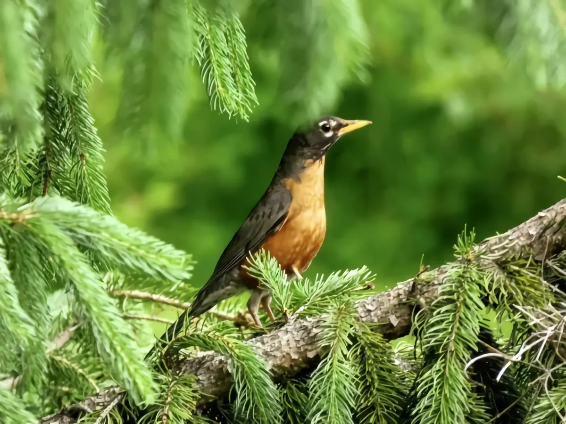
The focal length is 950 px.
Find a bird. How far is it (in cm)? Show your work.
Pixel: (277, 223)
Opposite edges: (146, 356), (345, 119)
Apparent span = √((345 - 146)² + (356 - 119)²) = 309 px
Actual span ≈ 24.0 cm
Distance = focal length × actual span / apparent span = 950 × 24.0 / 309 = 73.8 cm
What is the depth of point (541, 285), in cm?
52.4
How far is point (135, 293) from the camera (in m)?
0.709
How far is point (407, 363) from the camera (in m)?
0.566
